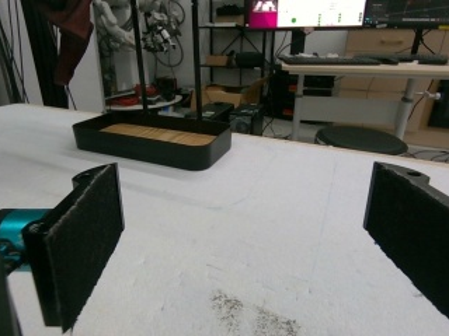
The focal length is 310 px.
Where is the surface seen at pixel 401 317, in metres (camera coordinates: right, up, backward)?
(0.097, -0.082, -0.170)

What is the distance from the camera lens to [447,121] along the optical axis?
2264mm

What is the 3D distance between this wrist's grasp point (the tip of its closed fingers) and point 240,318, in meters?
0.092

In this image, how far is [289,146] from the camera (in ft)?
1.355

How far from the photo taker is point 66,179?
313mm

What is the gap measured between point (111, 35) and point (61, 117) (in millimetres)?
2269

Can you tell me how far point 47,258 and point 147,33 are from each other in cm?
303.5

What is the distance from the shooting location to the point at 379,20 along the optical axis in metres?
1.502

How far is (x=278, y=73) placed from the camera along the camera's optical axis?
2.804 m

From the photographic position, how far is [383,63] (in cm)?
145.9

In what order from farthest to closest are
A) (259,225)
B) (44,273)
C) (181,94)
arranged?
(181,94) → (259,225) → (44,273)

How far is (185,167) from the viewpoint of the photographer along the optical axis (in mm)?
339

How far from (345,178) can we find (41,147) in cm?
38.2

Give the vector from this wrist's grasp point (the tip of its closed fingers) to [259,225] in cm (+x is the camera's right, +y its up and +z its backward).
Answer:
(2.3, -3.9, -13.4)

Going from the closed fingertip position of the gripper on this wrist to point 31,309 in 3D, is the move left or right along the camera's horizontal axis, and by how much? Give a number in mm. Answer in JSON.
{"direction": "left", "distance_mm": 113}

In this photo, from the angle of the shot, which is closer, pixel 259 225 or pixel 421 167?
pixel 259 225

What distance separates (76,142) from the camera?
390 millimetres

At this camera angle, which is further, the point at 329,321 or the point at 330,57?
the point at 330,57

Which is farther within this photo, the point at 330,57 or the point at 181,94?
the point at 181,94

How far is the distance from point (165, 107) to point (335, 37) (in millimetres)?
1638

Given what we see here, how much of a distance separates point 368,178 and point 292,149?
0.106 m

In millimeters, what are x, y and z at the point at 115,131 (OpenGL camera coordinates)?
(-156, 53, -429)

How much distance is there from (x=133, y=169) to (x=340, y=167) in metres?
0.235

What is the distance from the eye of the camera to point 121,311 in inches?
6.58

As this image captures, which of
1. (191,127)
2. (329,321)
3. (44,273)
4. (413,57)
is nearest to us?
(44,273)

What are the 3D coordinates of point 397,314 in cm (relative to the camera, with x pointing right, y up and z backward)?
(9.5, -8.1, -17.1)

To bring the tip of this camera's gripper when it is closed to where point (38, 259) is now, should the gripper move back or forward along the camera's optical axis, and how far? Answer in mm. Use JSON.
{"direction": "back", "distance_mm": 53}
